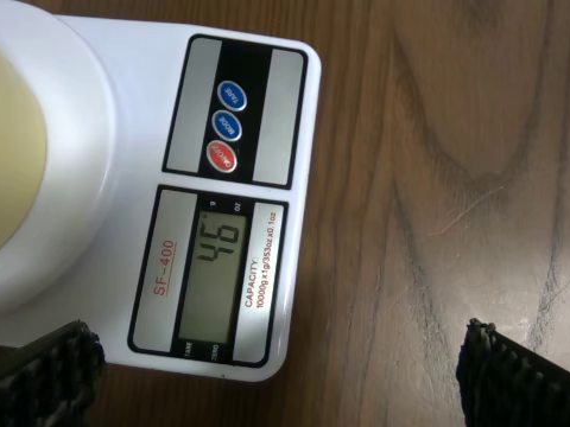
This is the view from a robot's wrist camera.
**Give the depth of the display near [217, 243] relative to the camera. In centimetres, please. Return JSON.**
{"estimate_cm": 16.0}

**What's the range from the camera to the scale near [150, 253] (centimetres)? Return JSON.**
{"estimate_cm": 15.8}

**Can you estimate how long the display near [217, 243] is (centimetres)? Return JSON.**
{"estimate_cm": 5.1}

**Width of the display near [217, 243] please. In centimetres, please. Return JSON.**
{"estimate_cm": 2.0}

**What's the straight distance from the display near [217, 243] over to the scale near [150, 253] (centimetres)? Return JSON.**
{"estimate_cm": 2.8}

